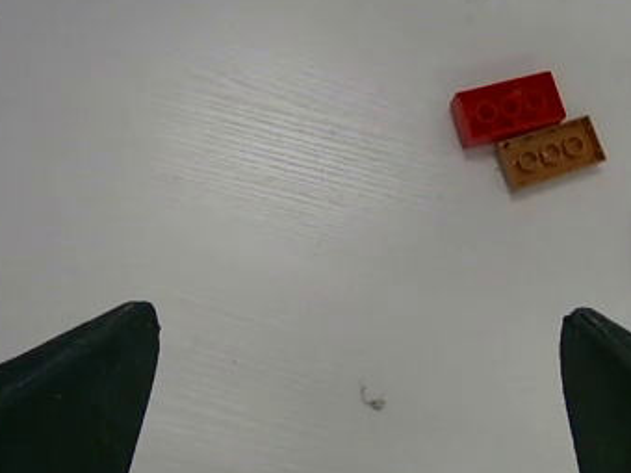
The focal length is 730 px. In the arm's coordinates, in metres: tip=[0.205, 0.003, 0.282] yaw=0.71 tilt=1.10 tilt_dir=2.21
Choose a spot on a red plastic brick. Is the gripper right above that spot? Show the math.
Red plastic brick: at (492, 114)
Going straight down, the gripper lands at: (304, 366)
Error right in the image ≈ 0.108 m
Error up in the image ≈ 0.151 m
Image right, in the arm's axes = (cos(yaw), sin(yaw)) = (cos(0.71), sin(0.71)) = (0.758, 0.652)
Image up, in the arm's axes = (-sin(yaw), cos(yaw)) = (-0.652, 0.758)
Move = error right × image right + error up × image up = 0.108 × (0.758, 0.652) + 0.151 × (-0.652, 0.758) = (-0.017, 0.185) m
Goal = tip + move = (0.205, 0.003) + (-0.017, 0.185) = (0.188, 0.188) m
Distance to move = √((-0.017)² + 0.185²) = 0.186 m
Lined up (within 0.02 m)? 0.186 ≥ 0.02, so no
